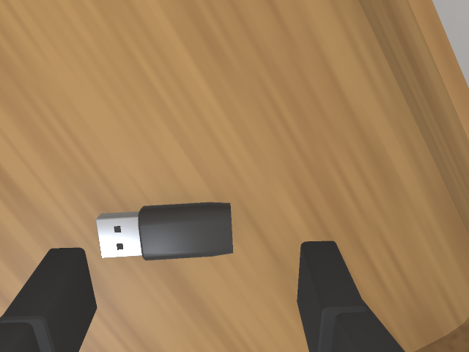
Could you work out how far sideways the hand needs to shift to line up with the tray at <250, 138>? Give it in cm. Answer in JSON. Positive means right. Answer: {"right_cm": 1.6}
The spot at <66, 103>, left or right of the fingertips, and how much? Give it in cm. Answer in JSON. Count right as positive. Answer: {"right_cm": -3.4}
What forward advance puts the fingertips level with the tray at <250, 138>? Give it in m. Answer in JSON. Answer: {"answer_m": 0.015}
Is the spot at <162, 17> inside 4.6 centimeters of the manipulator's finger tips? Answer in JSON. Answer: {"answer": false}
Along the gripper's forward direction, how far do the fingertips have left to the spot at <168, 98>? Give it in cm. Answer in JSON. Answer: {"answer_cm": 1.7}
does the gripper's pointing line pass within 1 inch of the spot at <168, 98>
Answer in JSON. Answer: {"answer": false}
